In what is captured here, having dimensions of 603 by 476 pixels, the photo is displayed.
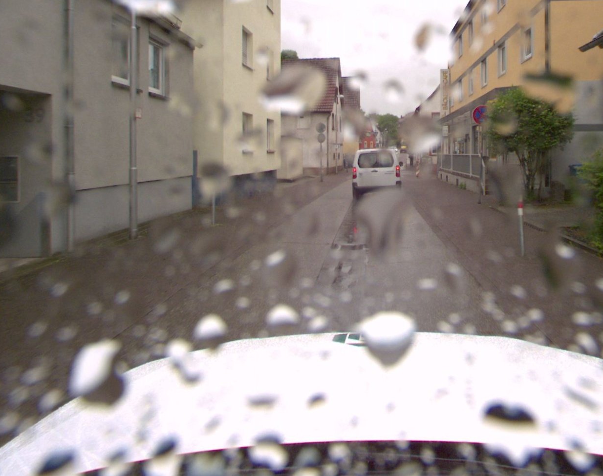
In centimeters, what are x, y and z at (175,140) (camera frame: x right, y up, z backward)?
(-302, 239, -1184)

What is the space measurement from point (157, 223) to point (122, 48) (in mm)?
3848

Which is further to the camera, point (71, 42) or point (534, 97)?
point (534, 97)

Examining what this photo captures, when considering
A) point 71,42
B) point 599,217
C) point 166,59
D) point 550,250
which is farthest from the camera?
point 166,59

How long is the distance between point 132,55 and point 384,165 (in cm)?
905

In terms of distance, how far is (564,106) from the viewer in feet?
37.5

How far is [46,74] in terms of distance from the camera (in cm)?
710

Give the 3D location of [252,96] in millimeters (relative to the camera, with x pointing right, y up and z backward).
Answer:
(-1669, 4855, -16200)

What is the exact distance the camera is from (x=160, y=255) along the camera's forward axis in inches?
300

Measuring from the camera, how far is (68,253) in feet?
26.0

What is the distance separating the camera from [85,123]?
8.09 meters

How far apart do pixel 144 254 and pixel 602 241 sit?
264 inches

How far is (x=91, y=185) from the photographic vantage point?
849 cm

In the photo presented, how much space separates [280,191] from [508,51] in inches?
418

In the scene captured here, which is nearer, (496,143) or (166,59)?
(166,59)

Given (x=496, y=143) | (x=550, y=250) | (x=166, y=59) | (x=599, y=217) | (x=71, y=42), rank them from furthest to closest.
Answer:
(x=496, y=143)
(x=166, y=59)
(x=71, y=42)
(x=550, y=250)
(x=599, y=217)

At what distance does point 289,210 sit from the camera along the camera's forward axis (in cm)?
1350

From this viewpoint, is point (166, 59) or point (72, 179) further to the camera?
point (166, 59)

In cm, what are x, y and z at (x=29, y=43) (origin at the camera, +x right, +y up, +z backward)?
(-368, 266, -665)

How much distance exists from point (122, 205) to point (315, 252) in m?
4.15

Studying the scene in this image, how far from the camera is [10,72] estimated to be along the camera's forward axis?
6407 millimetres

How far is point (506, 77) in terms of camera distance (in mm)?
17127

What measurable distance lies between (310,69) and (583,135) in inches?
1187
